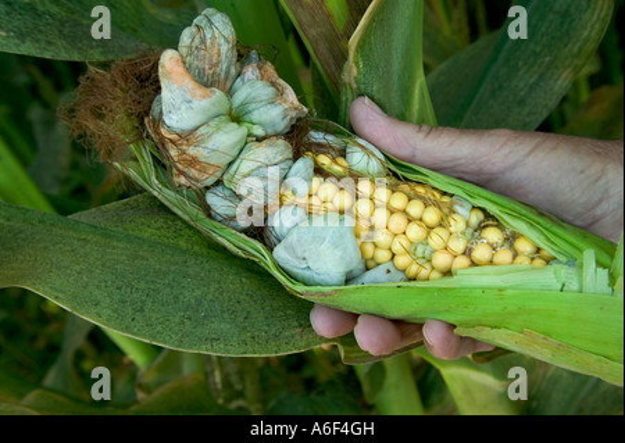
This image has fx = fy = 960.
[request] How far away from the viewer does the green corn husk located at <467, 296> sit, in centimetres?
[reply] Its depth is about 41.1 centimetres.
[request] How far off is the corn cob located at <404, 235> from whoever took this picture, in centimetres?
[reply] The corn cob located at <404, 235> sits about 43.9 centimetres away.
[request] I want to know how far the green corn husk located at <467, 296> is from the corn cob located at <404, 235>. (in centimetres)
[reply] approx 4.5 centimetres
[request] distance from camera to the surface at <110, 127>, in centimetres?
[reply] That's 44.3 centimetres.
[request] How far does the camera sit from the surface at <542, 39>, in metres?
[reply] It's roughly 0.511 metres from the lens.
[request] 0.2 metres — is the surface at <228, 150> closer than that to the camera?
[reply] No
